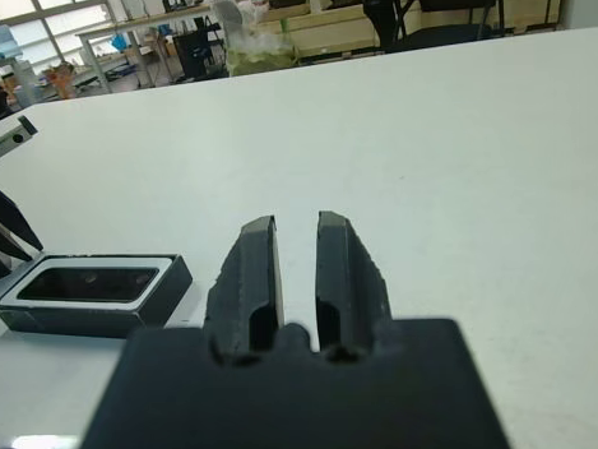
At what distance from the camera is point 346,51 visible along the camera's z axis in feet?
8.15

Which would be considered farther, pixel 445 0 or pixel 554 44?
pixel 445 0

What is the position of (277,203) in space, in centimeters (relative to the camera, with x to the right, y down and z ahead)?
(-1.7, -1.7, 30.2)

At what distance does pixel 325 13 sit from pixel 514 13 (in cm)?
112.1

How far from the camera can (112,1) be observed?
14.805 ft

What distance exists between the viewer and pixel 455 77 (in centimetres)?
47.5

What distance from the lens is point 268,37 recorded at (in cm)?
245.7

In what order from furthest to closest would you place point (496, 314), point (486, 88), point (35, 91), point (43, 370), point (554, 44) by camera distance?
1. point (35, 91)
2. point (554, 44)
3. point (486, 88)
4. point (43, 370)
5. point (496, 314)

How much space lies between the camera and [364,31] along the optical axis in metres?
2.38

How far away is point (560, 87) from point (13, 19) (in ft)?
16.46

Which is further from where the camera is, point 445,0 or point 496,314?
point 445,0

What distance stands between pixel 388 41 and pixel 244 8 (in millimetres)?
1018

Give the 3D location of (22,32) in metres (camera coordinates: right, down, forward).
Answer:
(-2.821, -1.956, 3.913)

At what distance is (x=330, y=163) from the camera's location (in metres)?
0.34

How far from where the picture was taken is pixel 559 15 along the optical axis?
2.20 metres

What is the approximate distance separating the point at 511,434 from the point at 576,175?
202 millimetres

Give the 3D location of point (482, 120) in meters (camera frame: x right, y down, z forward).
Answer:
(0.173, -0.098, 0.360)

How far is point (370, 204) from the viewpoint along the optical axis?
0.28 meters

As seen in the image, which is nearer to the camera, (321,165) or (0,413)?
(0,413)

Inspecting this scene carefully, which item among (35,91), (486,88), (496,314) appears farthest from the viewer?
(35,91)

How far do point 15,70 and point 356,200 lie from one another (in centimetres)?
420.6

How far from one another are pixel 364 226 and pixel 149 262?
0.452ft

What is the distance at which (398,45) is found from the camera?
2.08 meters
